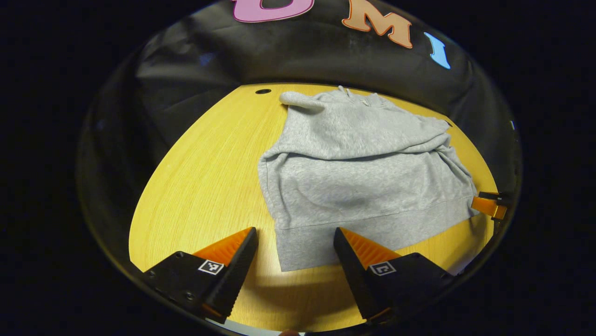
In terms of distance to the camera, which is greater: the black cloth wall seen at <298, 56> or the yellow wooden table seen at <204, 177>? The black cloth wall
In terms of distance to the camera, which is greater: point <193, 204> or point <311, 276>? Point <193, 204>
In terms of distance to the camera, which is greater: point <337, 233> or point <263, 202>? Point <263, 202>
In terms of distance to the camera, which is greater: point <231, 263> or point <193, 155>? Point <193, 155>
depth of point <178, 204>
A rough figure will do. Approx. 6 inches
